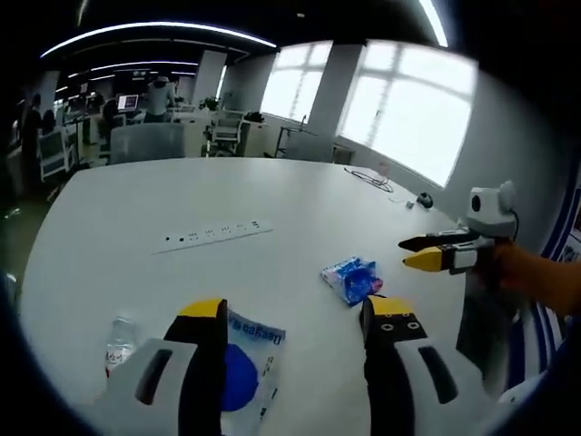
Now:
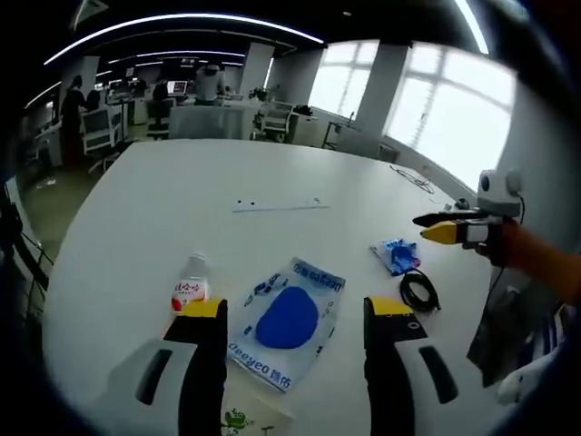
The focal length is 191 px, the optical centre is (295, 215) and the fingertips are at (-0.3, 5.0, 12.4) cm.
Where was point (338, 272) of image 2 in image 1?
[280, 315]
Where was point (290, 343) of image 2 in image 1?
[230, 406]
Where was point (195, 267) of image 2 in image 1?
[120, 328]
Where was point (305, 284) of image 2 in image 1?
[238, 339]
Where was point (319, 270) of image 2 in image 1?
[252, 322]
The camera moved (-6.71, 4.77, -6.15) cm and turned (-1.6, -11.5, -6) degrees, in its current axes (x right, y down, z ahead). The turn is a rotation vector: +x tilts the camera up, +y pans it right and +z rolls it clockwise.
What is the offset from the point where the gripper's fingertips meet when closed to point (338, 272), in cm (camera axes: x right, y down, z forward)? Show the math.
Match in image 1: (280, 315)
Lens distortion: too large to triangulate
Depth by eye ≈ 35.6 cm
Right of the camera ≈ 8.3 cm
Down from the camera ≈ 11.0 cm
From the fingertips = (right, down, depth) - fingertips = (8.3, 11.0, 35.6) - (-0.3, 5.0, 12.4) = (8.6, 6.0, 23.2) cm
Between the fingers? no
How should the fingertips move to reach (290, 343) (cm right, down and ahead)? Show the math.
Match in image 1: (230, 406)
Lens distortion: too large to triangulate
Depth by eye ≈ 21.2 cm
Right of the camera ≈ -0.7 cm
Down from the camera ≈ 16.9 cm
From the fingertips = (right, down, depth) - fingertips = (-0.7, 16.9, 21.2) - (-0.3, 5.0, 12.4) = (-0.4, 11.9, 8.8) cm
Between the fingers? no
